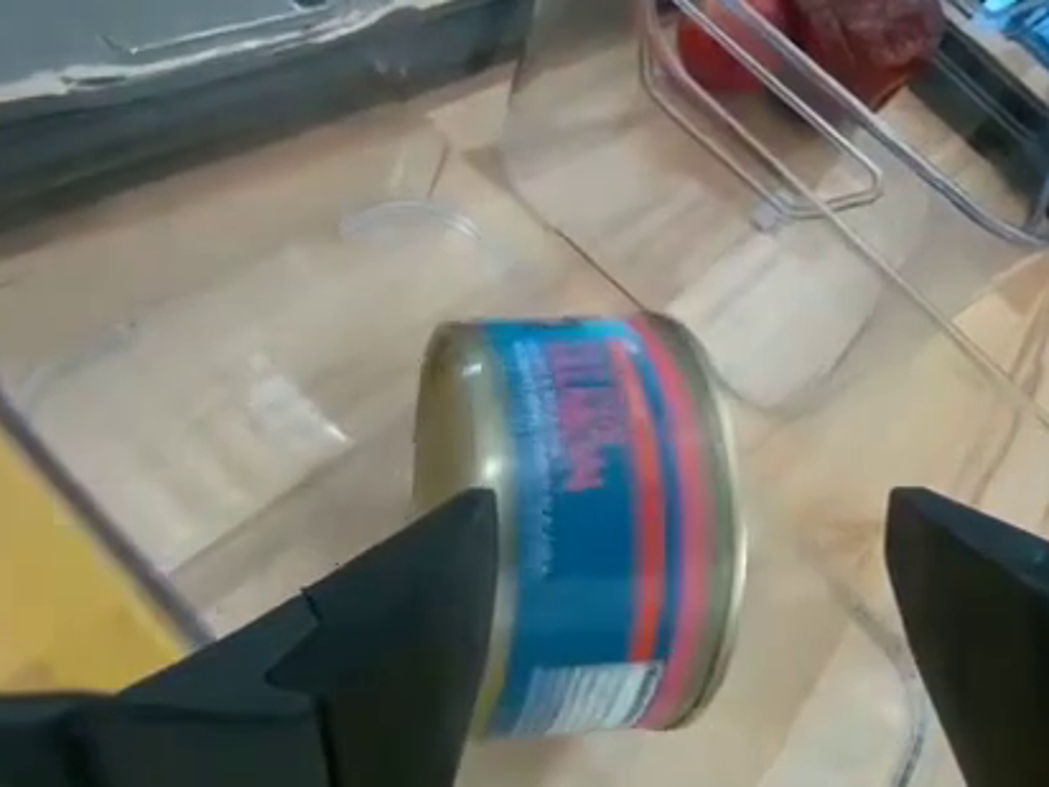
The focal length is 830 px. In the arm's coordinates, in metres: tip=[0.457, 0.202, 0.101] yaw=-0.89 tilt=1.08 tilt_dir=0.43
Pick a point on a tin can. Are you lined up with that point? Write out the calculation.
Tin can: at (584, 513)
Where the gripper would land if lowered straight down: (629, 595)
Offset right in the picture ≈ -0.009 m
Offset up in the picture ≈ 0.010 m
Picture right, in the arm's axes = (cos(yaw), sin(yaw)) = (cos(-0.89), sin(-0.89)) = (0.629, -0.777)
Picture up, in the arm's axes = (-sin(yaw), cos(yaw)) = (0.777, 0.629)
Move = offset right × picture right + offset up × picture up = -0.009 × (0.629, -0.777) + 0.010 × (0.777, 0.629) = (0.002, 0.013) m
Target = tip + move = (0.457, 0.202) + (0.002, 0.013) = (0.459, 0.215) m
Distance to move = √(0.002² + 0.013²) = 0.013 m
Lined up (within 0.02 m)? 0.013 < 0.02, so yes
